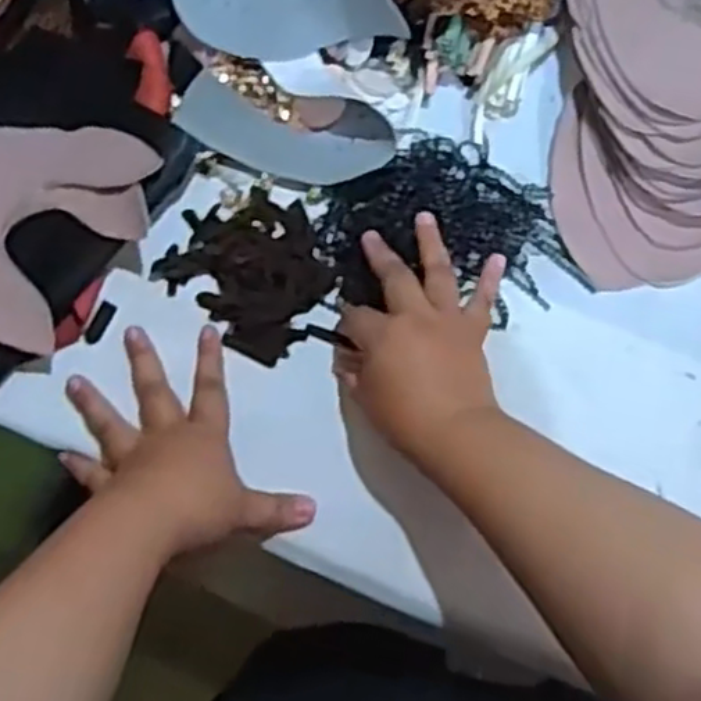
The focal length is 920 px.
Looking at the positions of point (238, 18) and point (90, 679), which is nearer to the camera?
point (90, 679)

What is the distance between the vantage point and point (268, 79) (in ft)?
2.297

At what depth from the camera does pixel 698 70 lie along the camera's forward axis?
2.090 ft

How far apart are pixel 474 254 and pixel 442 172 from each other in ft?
0.224

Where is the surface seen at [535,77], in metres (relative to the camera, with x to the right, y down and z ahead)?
(0.147, -0.219, 0.705)

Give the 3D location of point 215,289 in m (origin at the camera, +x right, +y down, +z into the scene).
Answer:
(-0.095, -0.047, 0.684)

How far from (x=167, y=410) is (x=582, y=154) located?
347mm

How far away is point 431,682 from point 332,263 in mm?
789

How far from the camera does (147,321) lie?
0.683 meters

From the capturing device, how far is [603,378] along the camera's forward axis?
650 millimetres

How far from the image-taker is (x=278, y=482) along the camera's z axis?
0.654m

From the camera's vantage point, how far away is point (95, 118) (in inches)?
27.73

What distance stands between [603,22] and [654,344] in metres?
0.245

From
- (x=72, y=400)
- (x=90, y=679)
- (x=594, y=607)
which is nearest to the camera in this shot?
(x=594, y=607)

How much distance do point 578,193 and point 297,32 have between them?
0.248 m

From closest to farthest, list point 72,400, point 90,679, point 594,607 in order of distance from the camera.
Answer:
point 594,607 < point 90,679 < point 72,400

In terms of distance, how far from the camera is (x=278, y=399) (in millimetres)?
668

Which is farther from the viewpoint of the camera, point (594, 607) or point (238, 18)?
point (238, 18)

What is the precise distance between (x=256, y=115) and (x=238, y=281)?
0.441 feet

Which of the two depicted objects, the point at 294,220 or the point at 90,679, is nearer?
the point at 90,679

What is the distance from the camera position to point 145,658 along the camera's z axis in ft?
4.571

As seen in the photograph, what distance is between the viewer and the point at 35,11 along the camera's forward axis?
29.14 inches

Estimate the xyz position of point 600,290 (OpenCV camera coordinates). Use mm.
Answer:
(182, -44, 660)
